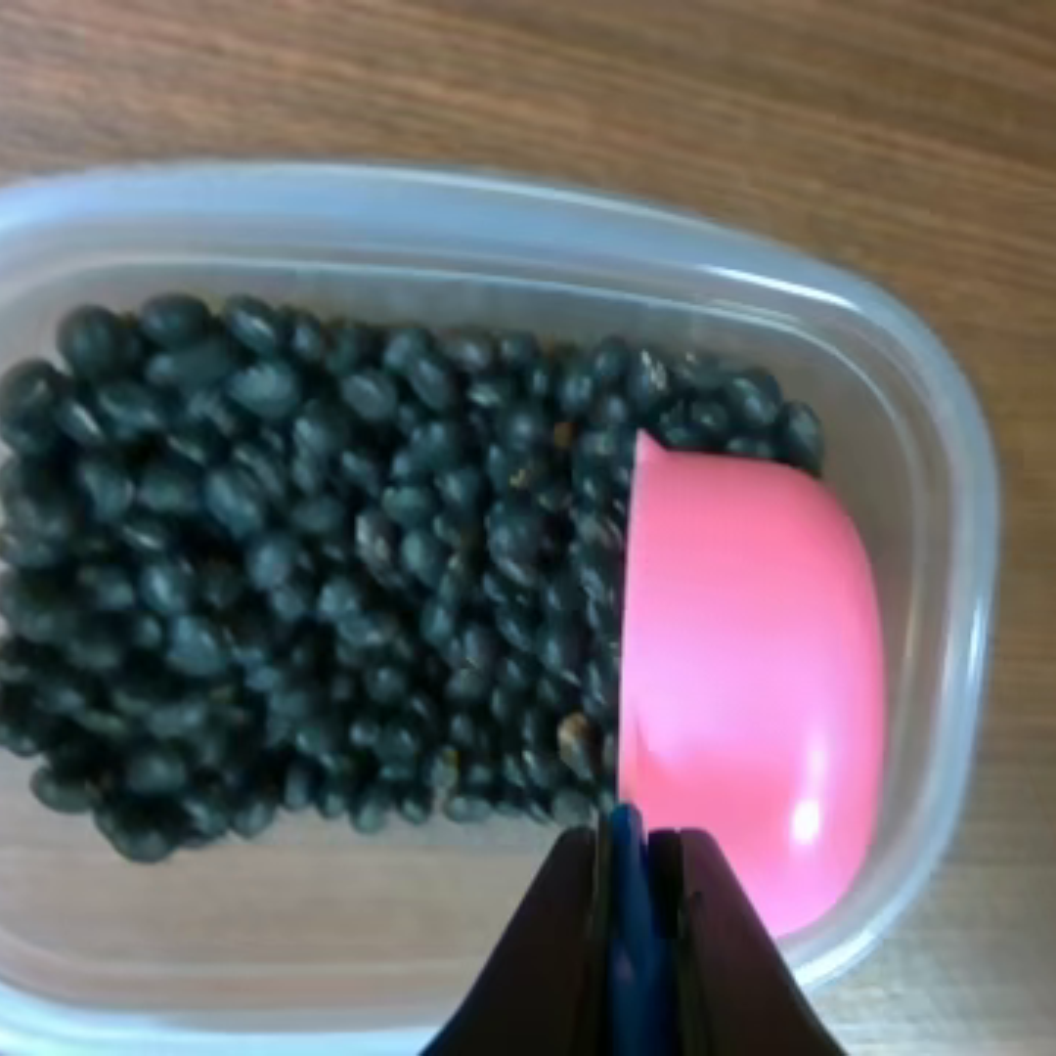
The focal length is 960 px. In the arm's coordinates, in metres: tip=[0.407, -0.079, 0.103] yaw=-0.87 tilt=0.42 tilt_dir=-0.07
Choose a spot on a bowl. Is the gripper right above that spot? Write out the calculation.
Bowl: pixel (286, 943)
Where the gripper would land: (503, 661)
Gap right in the picture ≈ -0.042 m
Gap up in the picture ≈ -0.068 m
Picture right, in the arm's axes = (cos(yaw), sin(yaw)) = (cos(-0.87), sin(-0.87)) = (0.645, -0.764)
Picture up, in the arm's axes = (-sin(yaw), cos(yaw)) = (0.764, 0.645)
Move = gap right · picture right + gap up · picture up = -0.042 · (0.645, -0.764) + (-0.068) · (0.764, 0.645) = (-0.079, -0.012) m
New position = tip + move = (0.407, -0.079) + (-0.079, -0.012) = (0.328, -0.091) m
Distance to move = √((-0.079)² + (-0.012)²) = 0.080 m
Lined up (within 0.02 m)? 0.080 ≥ 0.02, so no
